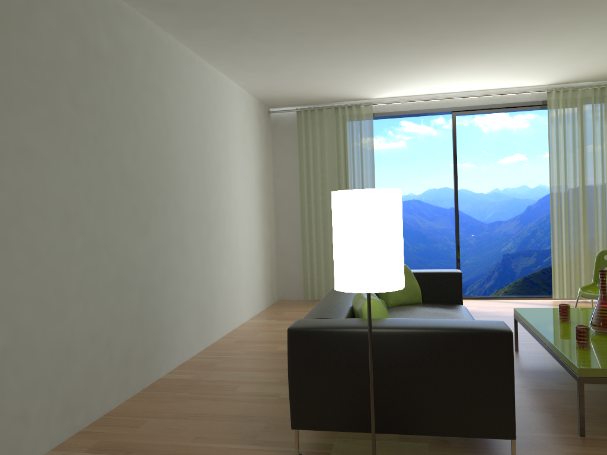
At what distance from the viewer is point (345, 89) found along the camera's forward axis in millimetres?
6210

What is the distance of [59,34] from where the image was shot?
2858mm

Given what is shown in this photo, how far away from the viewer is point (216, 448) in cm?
264

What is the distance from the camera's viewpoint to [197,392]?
3.50 meters

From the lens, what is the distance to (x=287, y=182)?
284 inches

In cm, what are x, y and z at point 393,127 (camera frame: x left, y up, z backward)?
(-221, 247, -1291)

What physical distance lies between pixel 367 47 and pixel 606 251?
2828 millimetres

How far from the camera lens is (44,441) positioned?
2.65m

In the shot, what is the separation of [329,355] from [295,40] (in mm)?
2967

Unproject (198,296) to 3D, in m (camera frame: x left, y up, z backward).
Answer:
(0.92, -0.60, -4.59)

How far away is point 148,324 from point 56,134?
151 centimetres

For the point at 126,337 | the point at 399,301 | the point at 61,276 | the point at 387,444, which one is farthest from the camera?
the point at 399,301

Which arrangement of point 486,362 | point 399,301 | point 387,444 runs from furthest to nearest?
point 399,301, point 387,444, point 486,362

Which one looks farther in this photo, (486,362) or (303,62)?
(303,62)

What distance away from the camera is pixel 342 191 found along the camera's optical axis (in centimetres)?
203

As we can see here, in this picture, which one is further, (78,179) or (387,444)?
(78,179)

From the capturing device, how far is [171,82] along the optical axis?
420 cm

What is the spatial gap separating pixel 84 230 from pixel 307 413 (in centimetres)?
164

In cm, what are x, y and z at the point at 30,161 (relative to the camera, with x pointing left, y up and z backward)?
(136, 33, -261)

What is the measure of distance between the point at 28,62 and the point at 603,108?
6216 millimetres

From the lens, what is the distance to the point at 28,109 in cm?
260

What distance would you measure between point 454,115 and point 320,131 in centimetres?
173
